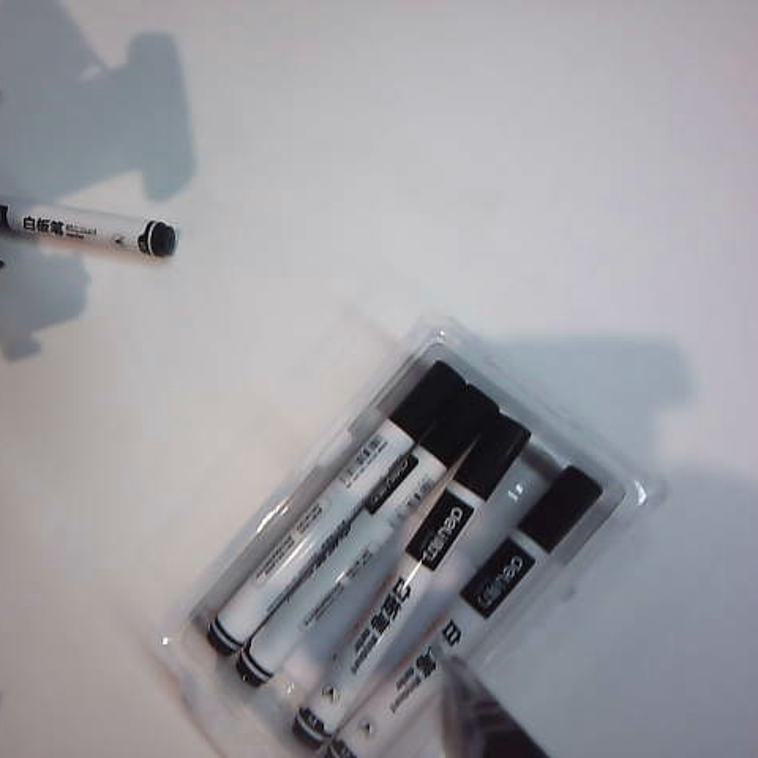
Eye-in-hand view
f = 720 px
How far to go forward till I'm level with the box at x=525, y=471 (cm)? 15.6 cm
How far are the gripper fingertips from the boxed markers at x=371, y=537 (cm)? 18.7 cm
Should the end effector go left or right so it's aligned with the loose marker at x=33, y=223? left
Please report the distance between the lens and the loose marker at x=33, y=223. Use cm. 33.5 cm
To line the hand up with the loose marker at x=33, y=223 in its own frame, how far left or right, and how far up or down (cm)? 11.0 cm left / 3.3 cm down
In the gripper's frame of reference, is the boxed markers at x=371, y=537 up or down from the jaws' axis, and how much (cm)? 11.5 cm down
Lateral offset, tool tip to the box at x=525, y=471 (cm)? 10.0 cm right
